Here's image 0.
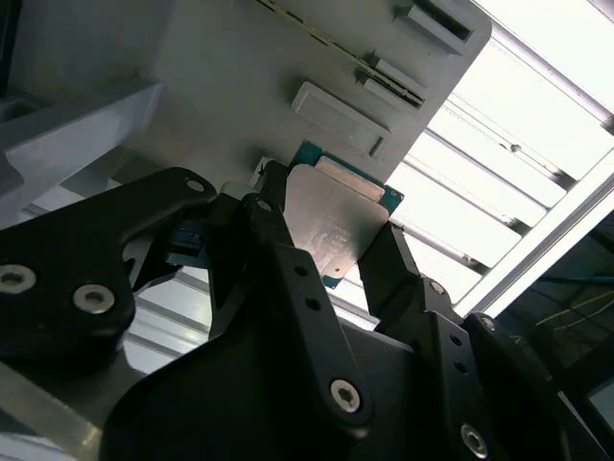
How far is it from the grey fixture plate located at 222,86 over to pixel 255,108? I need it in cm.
2.1 cm.
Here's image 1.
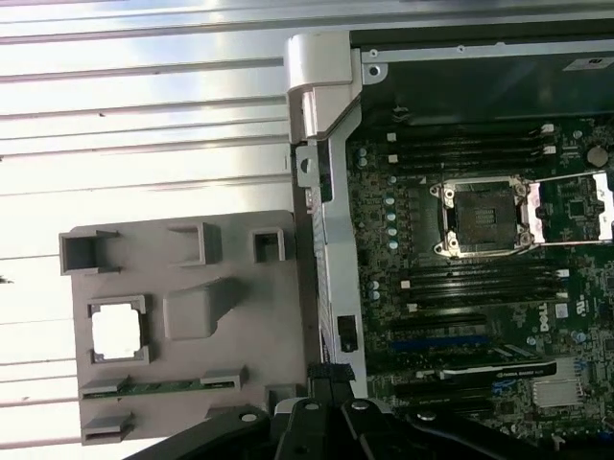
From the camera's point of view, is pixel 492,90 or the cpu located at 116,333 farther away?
The cpu located at 116,333.
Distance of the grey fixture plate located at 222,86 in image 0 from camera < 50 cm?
Yes.
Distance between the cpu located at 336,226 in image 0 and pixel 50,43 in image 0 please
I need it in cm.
18.5 cm.
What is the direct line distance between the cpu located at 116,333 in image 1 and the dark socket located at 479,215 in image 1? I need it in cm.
35.6 cm.
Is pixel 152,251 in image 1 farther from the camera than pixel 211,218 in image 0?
Yes.
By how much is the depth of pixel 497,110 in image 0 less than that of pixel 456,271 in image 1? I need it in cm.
13.8 cm.
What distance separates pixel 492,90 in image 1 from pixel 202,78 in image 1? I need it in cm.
26.6 cm.
